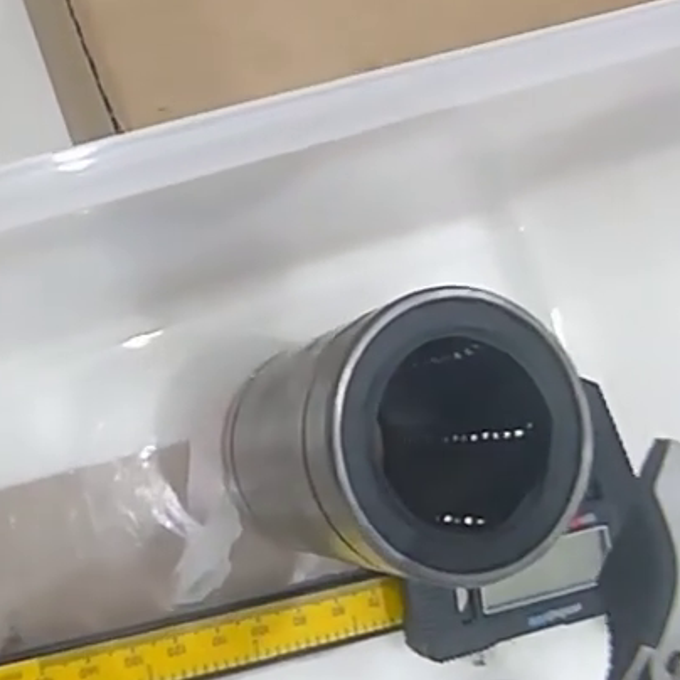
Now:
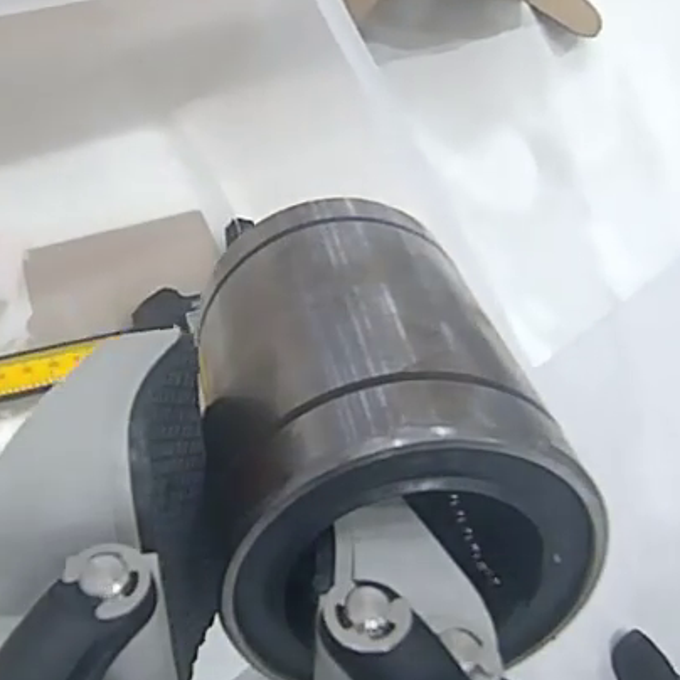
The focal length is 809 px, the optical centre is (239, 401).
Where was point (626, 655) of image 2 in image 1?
out of view
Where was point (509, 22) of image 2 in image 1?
out of view
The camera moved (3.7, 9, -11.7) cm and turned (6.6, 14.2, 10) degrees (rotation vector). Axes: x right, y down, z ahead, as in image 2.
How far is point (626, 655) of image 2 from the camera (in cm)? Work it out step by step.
In image 1: out of view, so can't triangulate
Depth by eye ≈ 135.3 cm
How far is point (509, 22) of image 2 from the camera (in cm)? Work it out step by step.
In image 1: out of view, so can't triangulate
Depth by eye ≈ 50.0 cm
